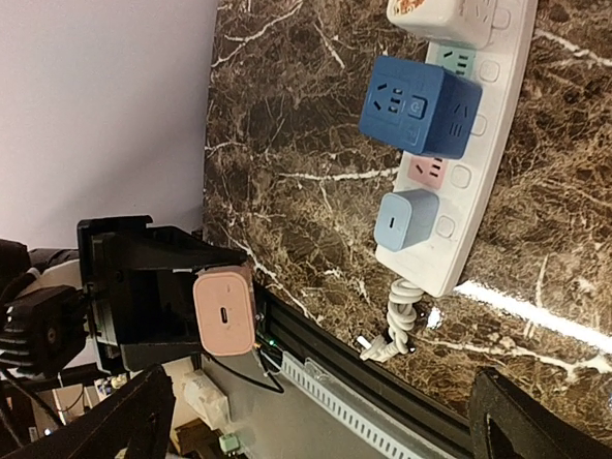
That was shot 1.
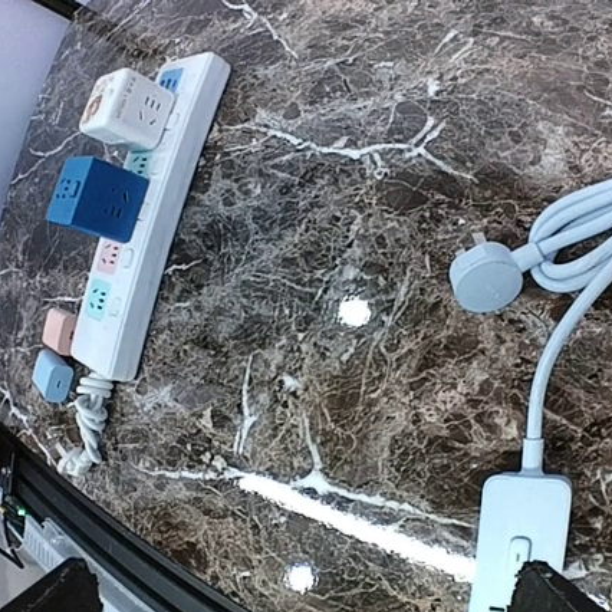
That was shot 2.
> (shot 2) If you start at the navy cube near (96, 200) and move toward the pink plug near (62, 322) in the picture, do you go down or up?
down
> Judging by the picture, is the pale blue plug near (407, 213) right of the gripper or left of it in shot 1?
right
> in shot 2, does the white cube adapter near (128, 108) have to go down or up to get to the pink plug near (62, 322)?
down
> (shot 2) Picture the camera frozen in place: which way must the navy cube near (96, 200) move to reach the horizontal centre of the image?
right
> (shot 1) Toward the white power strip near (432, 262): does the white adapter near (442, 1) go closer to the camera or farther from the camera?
farther
